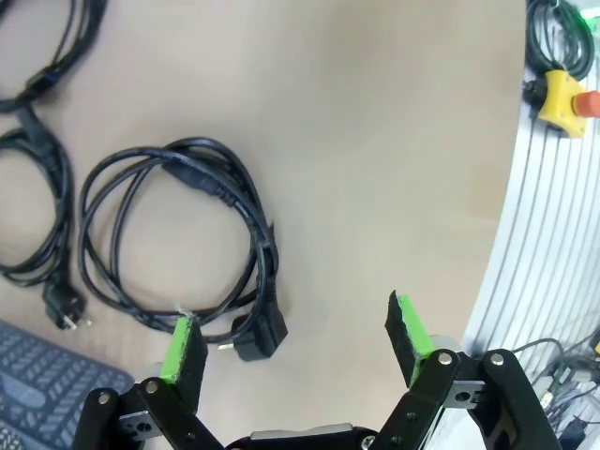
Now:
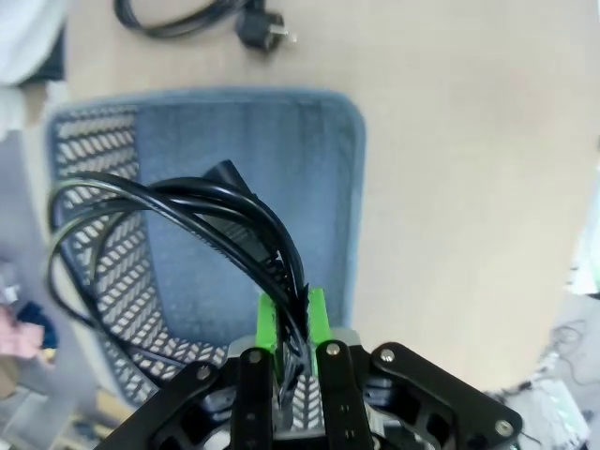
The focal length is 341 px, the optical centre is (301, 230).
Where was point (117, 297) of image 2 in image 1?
out of view
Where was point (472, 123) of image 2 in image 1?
[264, 406]
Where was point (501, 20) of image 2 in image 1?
[317, 314]
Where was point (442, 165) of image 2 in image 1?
[232, 431]
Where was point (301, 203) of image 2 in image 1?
hidden
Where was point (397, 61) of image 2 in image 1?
hidden
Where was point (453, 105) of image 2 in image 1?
[243, 392]
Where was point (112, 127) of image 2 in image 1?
out of view
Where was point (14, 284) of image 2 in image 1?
out of view
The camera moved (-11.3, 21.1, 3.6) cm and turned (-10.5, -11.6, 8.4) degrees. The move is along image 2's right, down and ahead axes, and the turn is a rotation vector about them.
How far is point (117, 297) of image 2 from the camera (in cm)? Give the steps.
Match in image 1: out of view, so can't triangulate
Depth ~ 29.7 cm
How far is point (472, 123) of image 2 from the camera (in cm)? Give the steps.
Match in image 1: (264, 406)
Lens distortion: too large to triangulate
Depth ~ 28.2 cm
